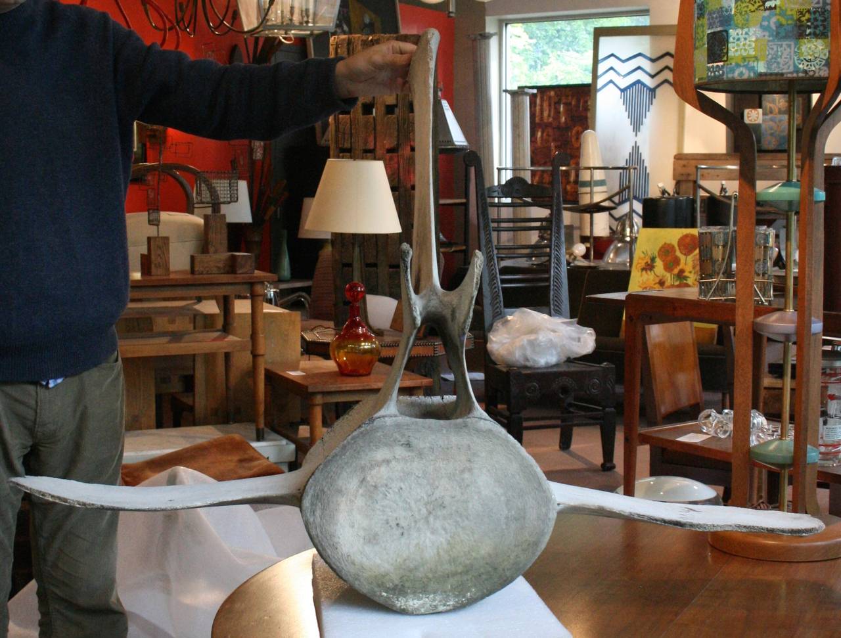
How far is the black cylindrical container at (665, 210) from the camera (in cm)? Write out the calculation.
Edges: (642, 211), (695, 211)
Physical size ≈ 35.2 cm
Apparent size = 695 - 642 = 53 px
Focal length ≈ 980 px
Distance from the camera = focal length · physical size / apparent size = 980 · 35.2 / 53 = 650.9 cm
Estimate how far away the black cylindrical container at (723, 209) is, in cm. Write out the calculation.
Edges: (705, 212), (737, 212)
Physical size ≈ 21.5 cm
Apparent size = 737 - 705 = 32 px
Distance from the camera = focal length · physical size / apparent size = 980 · 21.5 / 32 = 658.4 cm
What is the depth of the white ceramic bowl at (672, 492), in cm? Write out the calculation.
Edges: (635, 489), (719, 494)
Physical size ≈ 21.7 cm
Apparent size = √((719 - 635)² + (494 - 489)²) = 84 px
Distance from the camera = focal length · physical size / apparent size = 980 · 21.7 / 84 = 253.2 cm
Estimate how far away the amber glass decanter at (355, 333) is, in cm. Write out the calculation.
Edges: (363, 284), (339, 373)
Physical size ≈ 35.4 cm
Apparent size = √((363 - 339)² + (373 - 284)²) = 92 px
Distance from the camera = focal length · physical size / apparent size = 980 · 35.4 / 92 = 377.1 cm
